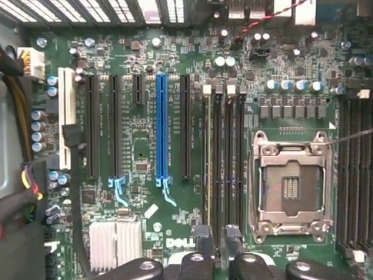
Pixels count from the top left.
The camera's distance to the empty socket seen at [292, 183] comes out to 27.1 cm.
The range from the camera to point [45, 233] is 26.9 cm.
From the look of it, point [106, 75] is 27.1 cm from the camera.
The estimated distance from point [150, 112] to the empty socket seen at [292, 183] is 14.2 cm.
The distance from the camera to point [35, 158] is 27.4 cm.
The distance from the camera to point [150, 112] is 27.2 cm.
